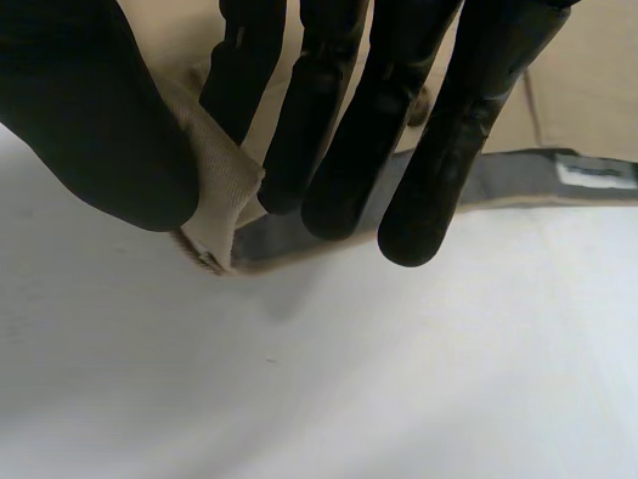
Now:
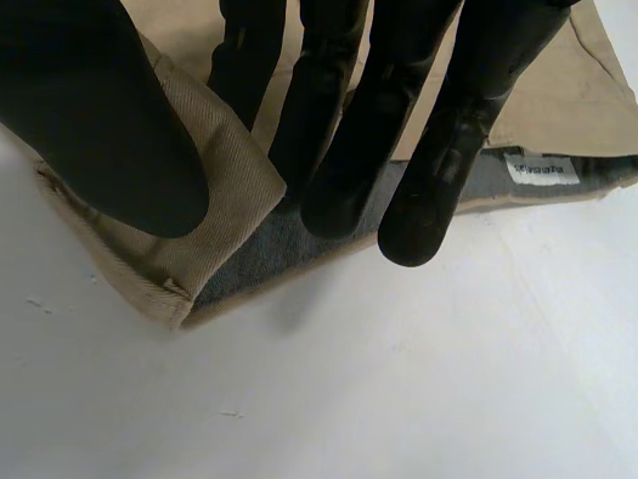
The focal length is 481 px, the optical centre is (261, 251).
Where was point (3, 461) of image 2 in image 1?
[89, 371]
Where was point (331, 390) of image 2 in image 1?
[359, 354]
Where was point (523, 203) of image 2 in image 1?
[569, 204]
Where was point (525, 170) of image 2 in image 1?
[577, 171]
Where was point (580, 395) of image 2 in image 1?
[602, 393]
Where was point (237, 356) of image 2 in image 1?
[281, 314]
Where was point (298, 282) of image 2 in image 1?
[341, 256]
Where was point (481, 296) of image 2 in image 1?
[515, 287]
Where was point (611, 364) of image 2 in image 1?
out of view
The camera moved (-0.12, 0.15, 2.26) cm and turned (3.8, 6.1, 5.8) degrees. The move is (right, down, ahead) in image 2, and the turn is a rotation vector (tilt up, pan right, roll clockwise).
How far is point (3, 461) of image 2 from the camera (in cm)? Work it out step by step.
Match in image 1: (89, 371)
Lens distortion: small
Without the rotation = (89, 371) rotated by (-3.8, -6.1, -5.8) degrees = (40, 432)
Disparity in x = 40 - 3 = 37 px
Pixels from centre = 40 - 261 = -221 px
Depth = (focal length × move right - pixels from centre × move ahead) / disparity = (481 × (-0.12) - (-221) × 2.26) / 37 = (-57.72 - (-499.46)) / 37 = 441.74 / 37 = 11.9 cm
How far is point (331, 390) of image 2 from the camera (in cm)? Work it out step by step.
Match in image 1: (359, 354)
Lens distortion: small
Without the rotation = (359, 354) rotated by (-3.8, -6.1, -5.8) degrees = (319, 378)
Disparity in x = 319 - 331 = -12 px
Pixels from centre = 319 - 261 = 58 px
Depth = (focal length × move right - pixels from centre × move ahead) / disparity = (481 × (-0.12) - 58 × 2.26) / (-12) = (-57.72 - 131.08) / (-12) = -188.8 / (-12) = 15.7 cm
